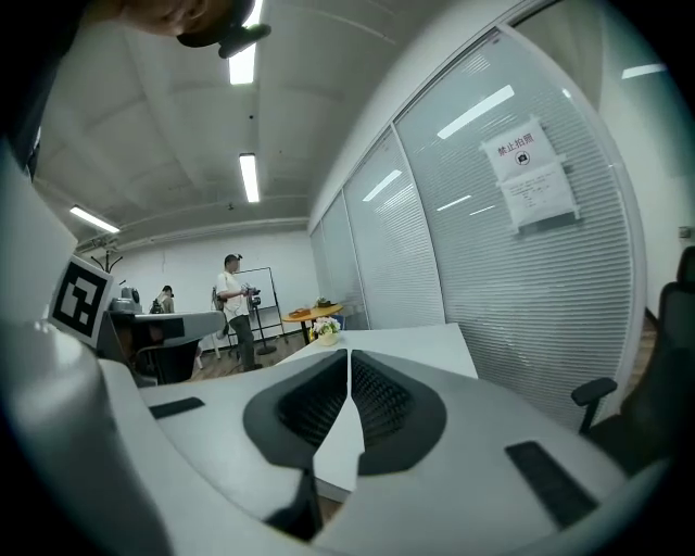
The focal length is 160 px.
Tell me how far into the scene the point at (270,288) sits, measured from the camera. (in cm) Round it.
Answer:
380
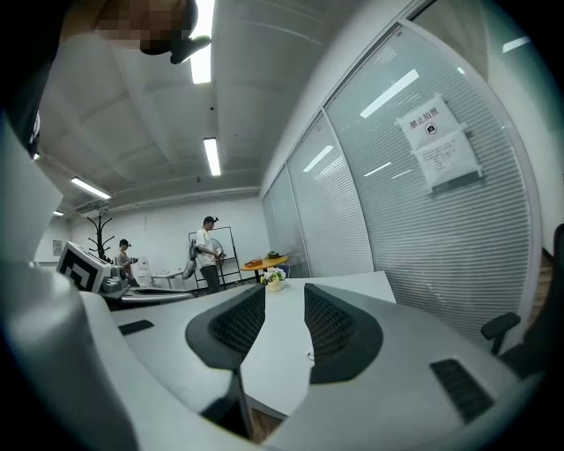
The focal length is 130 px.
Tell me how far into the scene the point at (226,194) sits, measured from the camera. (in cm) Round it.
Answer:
414
